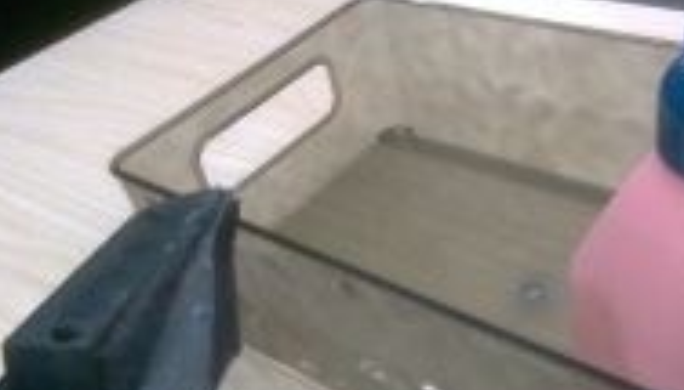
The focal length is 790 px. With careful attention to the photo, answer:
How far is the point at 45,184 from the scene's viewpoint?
453mm

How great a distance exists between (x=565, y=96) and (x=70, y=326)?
297 millimetres

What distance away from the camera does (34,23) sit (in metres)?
1.220

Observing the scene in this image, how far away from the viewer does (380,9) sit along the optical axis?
0.372 m

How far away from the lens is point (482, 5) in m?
0.516

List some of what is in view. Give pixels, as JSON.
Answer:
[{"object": "clear brownish plastic bin", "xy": [391, 293]}]

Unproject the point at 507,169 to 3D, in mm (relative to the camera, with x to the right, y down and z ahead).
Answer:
(79, -12, 370)

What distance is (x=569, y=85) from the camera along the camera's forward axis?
0.332 m

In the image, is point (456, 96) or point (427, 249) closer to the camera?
point (427, 249)

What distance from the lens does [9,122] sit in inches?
20.57

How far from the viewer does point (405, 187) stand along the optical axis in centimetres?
37.5

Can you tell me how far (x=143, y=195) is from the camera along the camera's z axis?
0.287m

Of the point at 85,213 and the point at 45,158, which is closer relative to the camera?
the point at 85,213

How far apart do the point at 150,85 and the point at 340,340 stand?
0.314m

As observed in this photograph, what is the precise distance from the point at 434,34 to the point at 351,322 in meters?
0.168

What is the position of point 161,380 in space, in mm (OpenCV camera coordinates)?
(-17, 18, 79)

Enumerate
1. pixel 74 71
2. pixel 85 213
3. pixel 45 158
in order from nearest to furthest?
1. pixel 85 213
2. pixel 45 158
3. pixel 74 71

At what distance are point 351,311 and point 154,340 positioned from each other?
161mm
